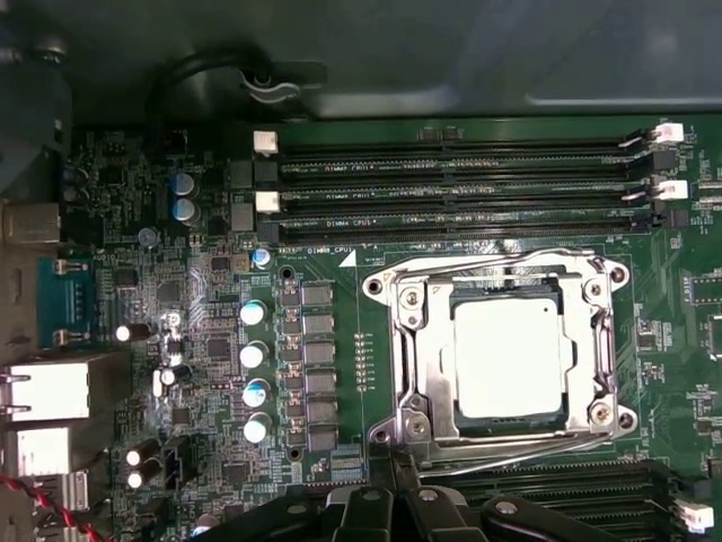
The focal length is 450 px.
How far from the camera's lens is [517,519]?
10.0 cm

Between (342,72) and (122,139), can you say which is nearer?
(342,72)

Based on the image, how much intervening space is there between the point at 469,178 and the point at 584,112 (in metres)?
0.05

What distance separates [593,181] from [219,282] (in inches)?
5.75

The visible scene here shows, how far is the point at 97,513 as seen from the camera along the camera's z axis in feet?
0.50

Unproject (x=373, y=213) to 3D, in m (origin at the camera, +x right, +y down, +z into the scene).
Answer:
(0.005, -0.023, 0.165)

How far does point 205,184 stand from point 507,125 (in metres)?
0.12

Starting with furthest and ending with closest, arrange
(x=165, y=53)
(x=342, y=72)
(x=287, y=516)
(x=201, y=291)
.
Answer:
(x=201, y=291) > (x=342, y=72) > (x=165, y=53) > (x=287, y=516)

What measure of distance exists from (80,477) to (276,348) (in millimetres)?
76

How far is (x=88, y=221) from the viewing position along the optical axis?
153mm

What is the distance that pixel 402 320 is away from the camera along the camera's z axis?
0.16m

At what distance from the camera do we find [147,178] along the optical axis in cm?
16.4

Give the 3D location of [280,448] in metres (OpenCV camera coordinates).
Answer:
(-0.030, 0.064, 0.164)

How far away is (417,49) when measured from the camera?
0.13 metres

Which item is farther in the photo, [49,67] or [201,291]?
[201,291]

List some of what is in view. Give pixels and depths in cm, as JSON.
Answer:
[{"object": "closed cpu cover", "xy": [496, 274], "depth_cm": 16.5}]

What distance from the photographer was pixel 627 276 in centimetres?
17.2

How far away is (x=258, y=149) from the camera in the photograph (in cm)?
14.7
